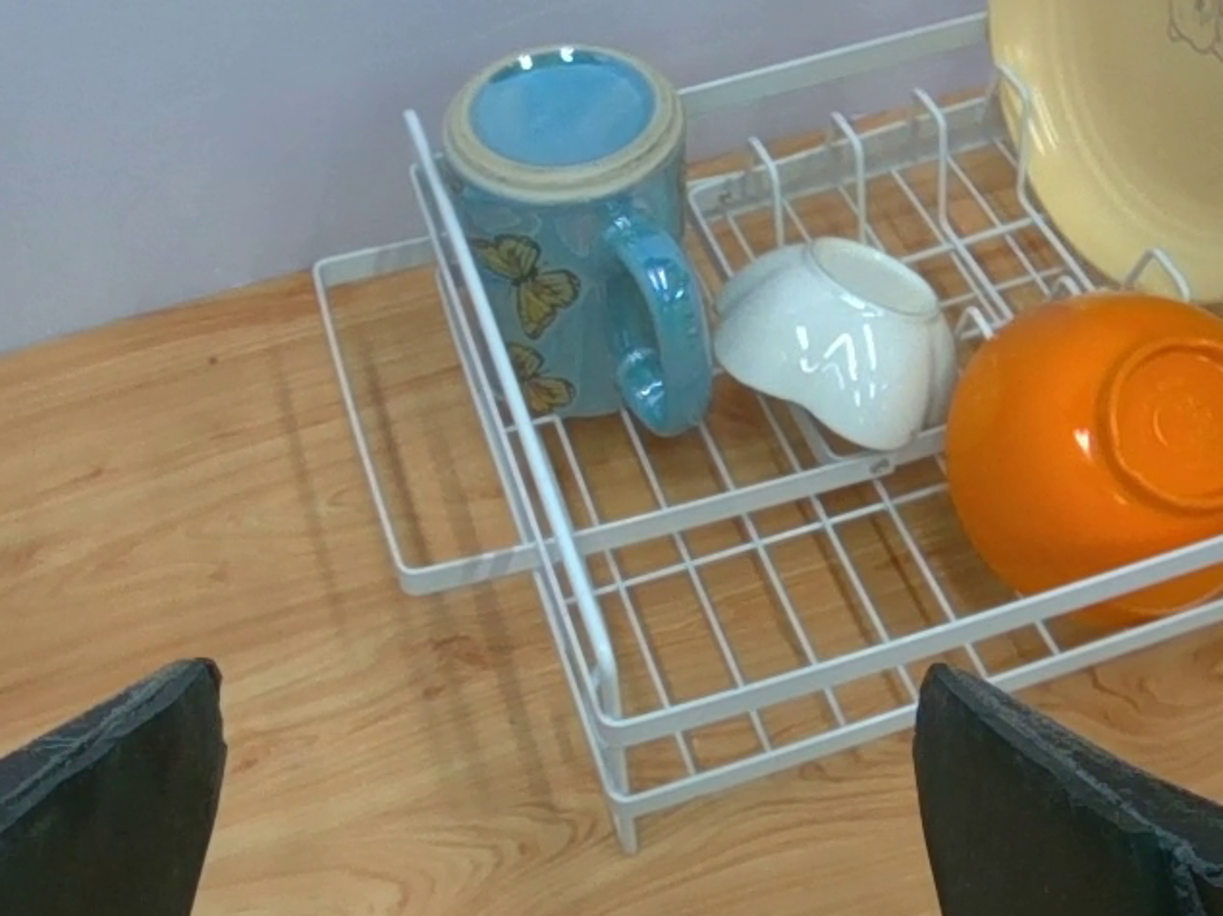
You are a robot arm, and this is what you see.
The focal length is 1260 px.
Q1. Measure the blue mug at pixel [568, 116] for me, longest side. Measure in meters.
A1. 0.137

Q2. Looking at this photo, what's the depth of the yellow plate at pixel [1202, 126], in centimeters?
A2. 45.9

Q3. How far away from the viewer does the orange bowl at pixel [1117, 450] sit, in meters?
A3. 0.384

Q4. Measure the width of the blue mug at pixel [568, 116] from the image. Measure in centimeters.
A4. 7.3

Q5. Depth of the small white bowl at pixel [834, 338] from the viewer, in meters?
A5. 0.436

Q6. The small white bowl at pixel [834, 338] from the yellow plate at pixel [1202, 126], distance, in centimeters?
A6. 16.6

